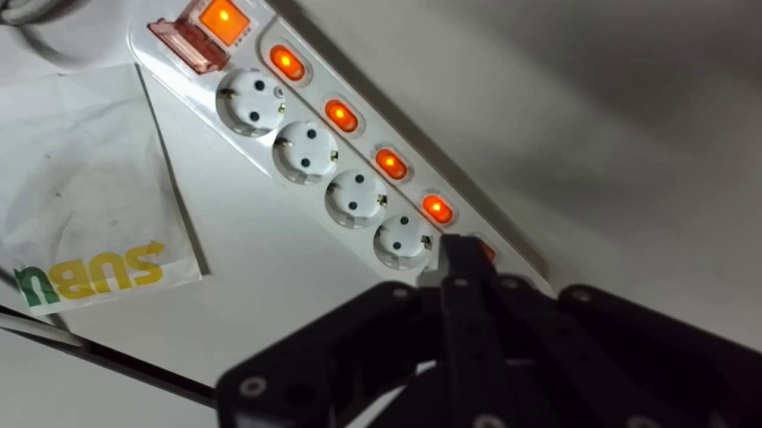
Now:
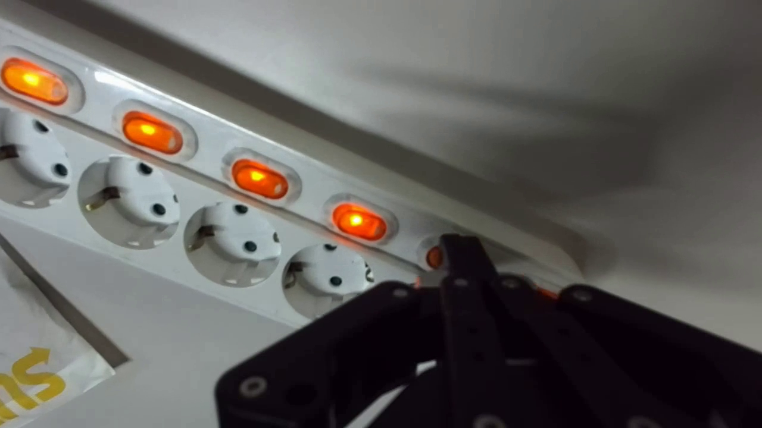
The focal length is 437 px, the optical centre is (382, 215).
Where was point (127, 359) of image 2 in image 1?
[209, 272]
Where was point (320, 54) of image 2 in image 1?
[447, 112]
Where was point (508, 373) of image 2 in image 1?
on the gripper
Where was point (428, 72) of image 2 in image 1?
[503, 143]
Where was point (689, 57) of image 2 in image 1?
[639, 184]
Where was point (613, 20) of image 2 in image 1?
[608, 150]
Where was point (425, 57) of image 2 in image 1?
[504, 135]
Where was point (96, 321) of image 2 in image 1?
[203, 236]
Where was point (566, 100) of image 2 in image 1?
[571, 185]
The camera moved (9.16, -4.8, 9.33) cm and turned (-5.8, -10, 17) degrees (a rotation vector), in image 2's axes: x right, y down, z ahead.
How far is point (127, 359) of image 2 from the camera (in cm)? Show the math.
In image 1: (209, 272)
Lens distortion: small
Corrected for the turn = (209, 272) rotated by (5.8, 10, -17) degrees = (309, 261)
Parallax in x = 309 − 127 = 182 px
Pixels from centre = 309 − 382 = -73 px
Depth = (focal length × move right − pixels from centre × move ahead) / parallax = (437 × 9.16 − (-73) × 9.33) / 182 = (4002.92 − (-681.09)) / 182 = 4684.01 / 182 = 25.7 cm
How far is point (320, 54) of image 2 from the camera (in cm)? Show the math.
In image 1: (447, 112)
Lens distortion: small
Corrected for the turn = (447, 112) rotated by (5.8, 10, -17) degrees = (487, 32)
Parallax in x = 487 − 320 = 167 px
Pixels from centre = 487 − 382 = 105 px
Depth = (focal length × move right − pixels from centre × move ahead) / parallax = (437 × 9.16 − 105 × 9.33) / 167 = (4002.92 − 979.65) / 167 = 3023.27 / 167 = 18.1 cm
